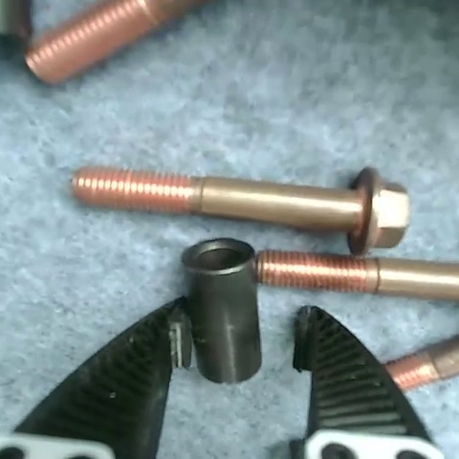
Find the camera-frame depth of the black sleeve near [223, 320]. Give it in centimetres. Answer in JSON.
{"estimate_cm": 9.9}
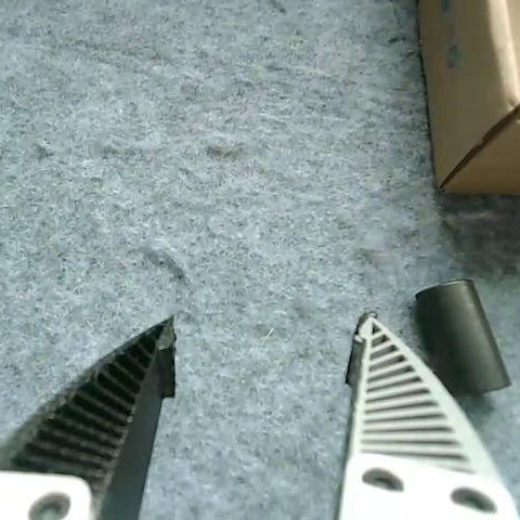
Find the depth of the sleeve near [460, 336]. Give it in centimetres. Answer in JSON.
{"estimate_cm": 15.0}
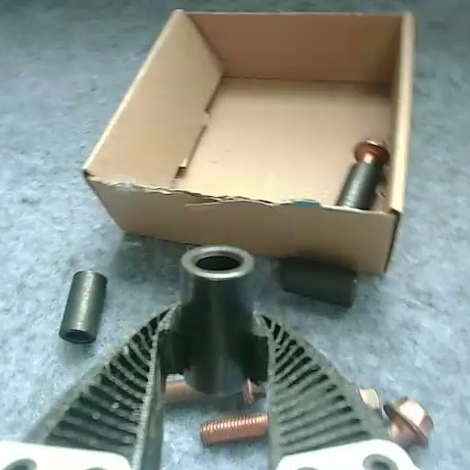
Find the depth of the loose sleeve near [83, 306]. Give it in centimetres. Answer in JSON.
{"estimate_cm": 21.9}
